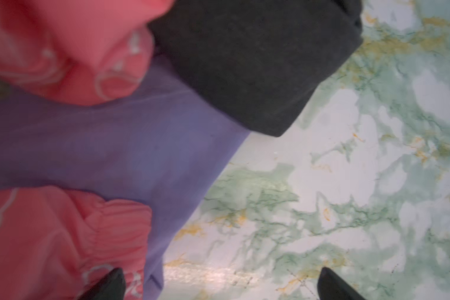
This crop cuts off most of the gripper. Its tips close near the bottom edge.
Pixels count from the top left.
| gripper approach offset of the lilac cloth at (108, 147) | 0.032 meters. |
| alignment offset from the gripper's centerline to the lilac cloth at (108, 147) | 0.055 meters left, then 0.051 meters up. |
